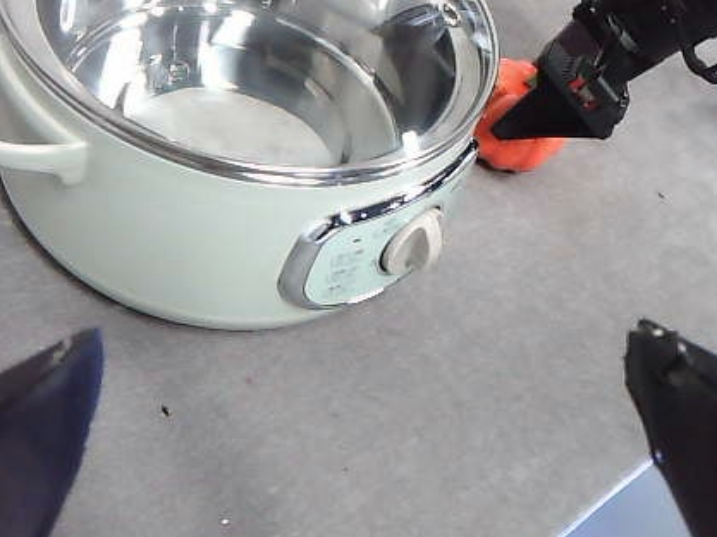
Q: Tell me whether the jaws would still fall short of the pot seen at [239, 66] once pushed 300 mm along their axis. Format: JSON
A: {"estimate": true}
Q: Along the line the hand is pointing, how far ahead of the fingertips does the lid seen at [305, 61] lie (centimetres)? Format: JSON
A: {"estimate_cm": 37.8}
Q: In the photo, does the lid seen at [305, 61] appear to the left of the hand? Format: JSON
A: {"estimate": true}
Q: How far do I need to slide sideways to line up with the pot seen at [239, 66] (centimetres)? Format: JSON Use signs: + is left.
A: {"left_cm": 8.3}
